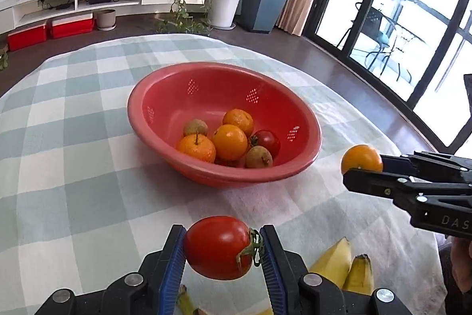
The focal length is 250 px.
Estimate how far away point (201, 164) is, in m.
0.178
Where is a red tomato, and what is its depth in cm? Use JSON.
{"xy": [218, 248], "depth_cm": 10.1}
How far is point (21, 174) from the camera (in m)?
0.196
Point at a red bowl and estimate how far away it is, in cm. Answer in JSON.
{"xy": [166, 154], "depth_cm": 17.9}
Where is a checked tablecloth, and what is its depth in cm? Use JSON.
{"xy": [50, 174], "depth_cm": 20.8}
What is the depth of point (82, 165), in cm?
22.5
